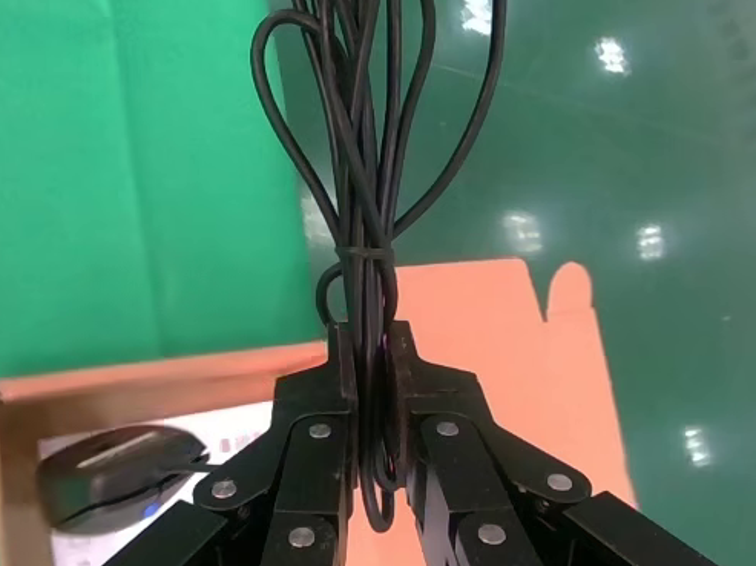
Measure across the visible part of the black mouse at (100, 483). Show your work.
Actual size ≈ 8.4 cm
Opposite edges: (42, 503), (205, 449)
Size in pixels = sqrt((205 - 42)^2 + (503 - 449)^2) = 172 px
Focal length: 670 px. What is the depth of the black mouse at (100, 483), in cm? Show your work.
Distance = focal length * actual size / size in pixels = 670 * 8.4 / 172 = 32.7 cm
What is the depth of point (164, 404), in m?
0.366
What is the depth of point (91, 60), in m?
0.399
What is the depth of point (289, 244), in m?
0.459
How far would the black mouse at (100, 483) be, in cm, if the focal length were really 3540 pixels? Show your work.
Distance = focal length * actual size / size in pixels = 3540 * 8.4 / 172 = 172.9 cm
